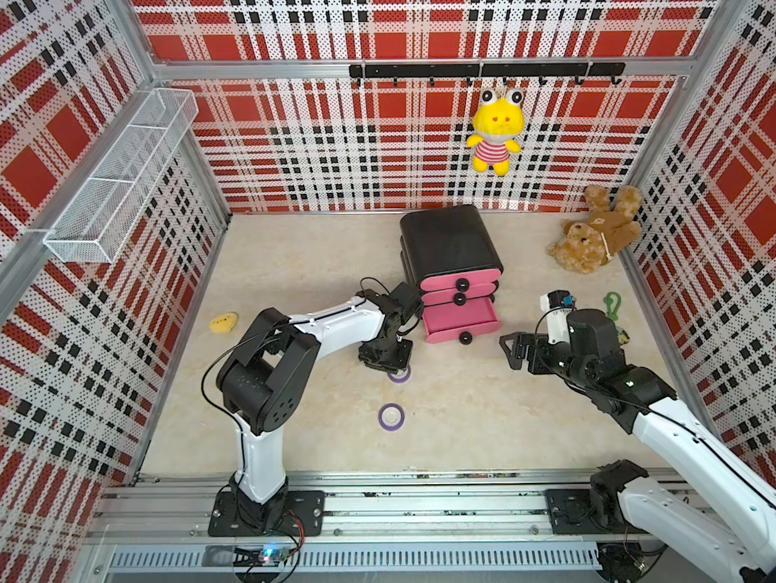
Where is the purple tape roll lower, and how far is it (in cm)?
(391, 415), 86.6 cm
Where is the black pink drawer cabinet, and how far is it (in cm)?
(452, 261), 92.4 cm
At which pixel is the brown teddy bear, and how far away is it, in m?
(583, 246), 1.044 m
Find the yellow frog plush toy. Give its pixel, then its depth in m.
(497, 123), 0.937 m
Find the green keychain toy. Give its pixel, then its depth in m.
(613, 299), 1.046 m
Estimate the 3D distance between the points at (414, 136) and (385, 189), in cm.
20.6
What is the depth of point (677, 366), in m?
0.977
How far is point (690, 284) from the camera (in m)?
0.972
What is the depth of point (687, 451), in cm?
48.7
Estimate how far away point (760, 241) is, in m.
0.780
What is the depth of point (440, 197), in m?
1.270
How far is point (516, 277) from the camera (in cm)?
108.8
